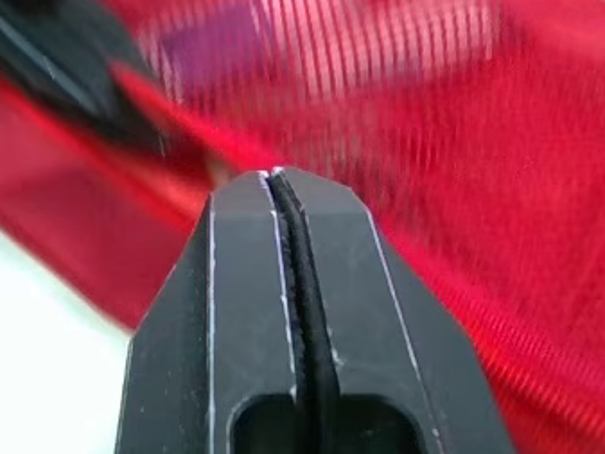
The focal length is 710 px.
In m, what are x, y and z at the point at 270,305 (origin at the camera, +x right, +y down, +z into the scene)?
(-0.003, 0.007, 0.066)

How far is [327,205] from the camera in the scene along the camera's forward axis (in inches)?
3.10

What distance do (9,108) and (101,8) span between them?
5.1cm

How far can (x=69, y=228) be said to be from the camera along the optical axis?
0.204m

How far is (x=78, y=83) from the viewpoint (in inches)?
7.62

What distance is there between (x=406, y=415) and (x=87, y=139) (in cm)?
17.5

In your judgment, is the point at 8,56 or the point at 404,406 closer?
the point at 404,406

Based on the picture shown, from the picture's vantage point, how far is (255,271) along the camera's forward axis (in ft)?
0.226

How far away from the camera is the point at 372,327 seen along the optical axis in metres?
0.066

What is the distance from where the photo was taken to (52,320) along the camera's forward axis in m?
0.188

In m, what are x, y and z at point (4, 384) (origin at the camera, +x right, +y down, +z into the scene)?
(-0.076, 0.041, 0.175)

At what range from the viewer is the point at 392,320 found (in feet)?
0.220

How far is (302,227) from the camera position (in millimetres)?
76

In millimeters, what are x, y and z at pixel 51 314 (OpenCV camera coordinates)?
(-69, 25, 188)

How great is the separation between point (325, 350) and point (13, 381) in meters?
0.138

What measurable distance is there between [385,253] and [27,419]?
0.429 feet

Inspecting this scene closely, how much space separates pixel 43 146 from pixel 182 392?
0.586 ft

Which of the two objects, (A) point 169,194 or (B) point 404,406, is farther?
(A) point 169,194

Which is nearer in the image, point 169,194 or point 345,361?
point 345,361

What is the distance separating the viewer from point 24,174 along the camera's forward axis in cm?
21.3

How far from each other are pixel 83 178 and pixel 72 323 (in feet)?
0.161
